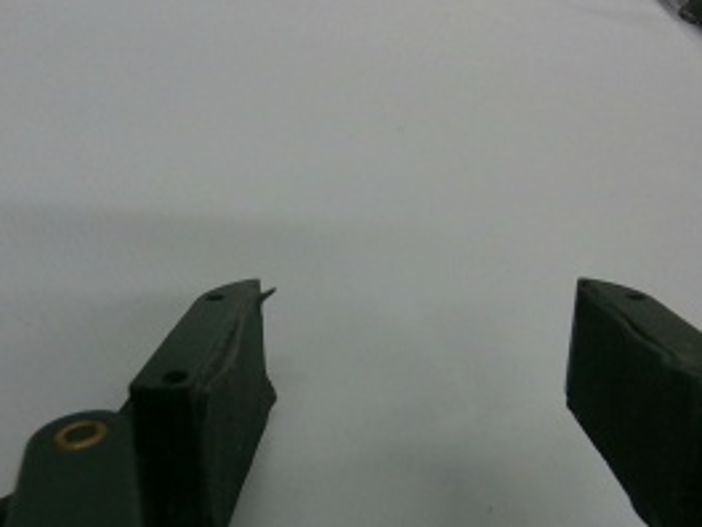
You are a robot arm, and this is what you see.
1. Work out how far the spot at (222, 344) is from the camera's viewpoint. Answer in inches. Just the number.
3.0
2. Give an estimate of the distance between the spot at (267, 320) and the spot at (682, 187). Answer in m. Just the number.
0.175
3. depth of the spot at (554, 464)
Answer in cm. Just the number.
12.1
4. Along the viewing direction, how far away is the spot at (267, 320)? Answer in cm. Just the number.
12.3
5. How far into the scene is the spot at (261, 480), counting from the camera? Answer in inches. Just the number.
3.9
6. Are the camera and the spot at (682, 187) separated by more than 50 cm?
No.
